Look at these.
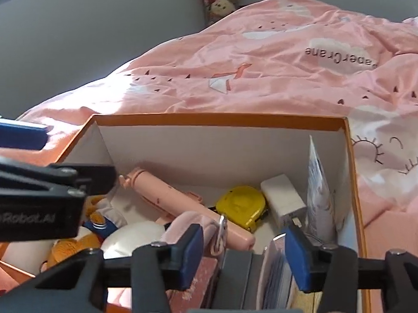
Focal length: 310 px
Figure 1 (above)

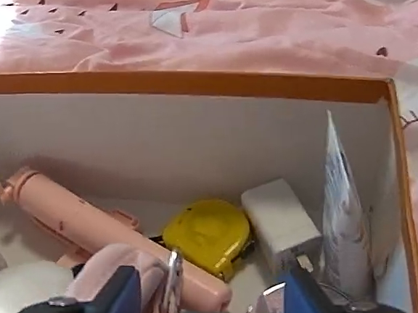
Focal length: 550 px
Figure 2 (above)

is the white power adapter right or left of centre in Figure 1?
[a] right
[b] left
[a]
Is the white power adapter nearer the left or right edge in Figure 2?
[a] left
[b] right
[b]
